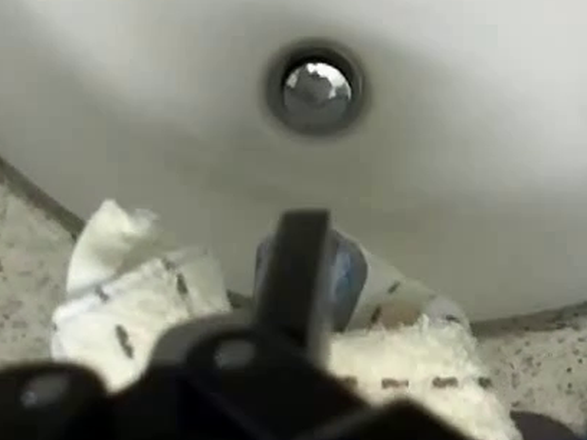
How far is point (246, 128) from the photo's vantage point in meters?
0.48

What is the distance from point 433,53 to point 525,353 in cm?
14.5

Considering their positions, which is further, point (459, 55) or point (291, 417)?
point (459, 55)

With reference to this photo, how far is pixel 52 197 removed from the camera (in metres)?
0.47

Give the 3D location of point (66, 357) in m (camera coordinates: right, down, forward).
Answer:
(-0.067, 0.041, 0.333)

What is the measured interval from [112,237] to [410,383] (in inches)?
4.38

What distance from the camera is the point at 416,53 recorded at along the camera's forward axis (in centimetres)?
45.0

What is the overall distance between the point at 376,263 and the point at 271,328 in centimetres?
27.5

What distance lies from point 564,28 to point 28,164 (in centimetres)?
23.8

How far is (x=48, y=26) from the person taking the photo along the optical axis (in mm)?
461

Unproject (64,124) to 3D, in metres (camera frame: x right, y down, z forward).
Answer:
(-0.099, -0.043, 0.473)

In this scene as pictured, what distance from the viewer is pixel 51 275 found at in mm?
476

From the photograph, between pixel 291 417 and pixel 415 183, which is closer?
pixel 291 417

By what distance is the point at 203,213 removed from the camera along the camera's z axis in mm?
488

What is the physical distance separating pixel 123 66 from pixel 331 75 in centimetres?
9.2

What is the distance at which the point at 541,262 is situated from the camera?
1.585ft

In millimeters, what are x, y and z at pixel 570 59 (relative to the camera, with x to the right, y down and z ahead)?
(119, -69, 442)

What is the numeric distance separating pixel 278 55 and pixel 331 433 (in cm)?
37.4

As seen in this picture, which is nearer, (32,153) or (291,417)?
(291,417)

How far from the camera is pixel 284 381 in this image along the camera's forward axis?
11.3cm

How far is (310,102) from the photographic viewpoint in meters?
0.47
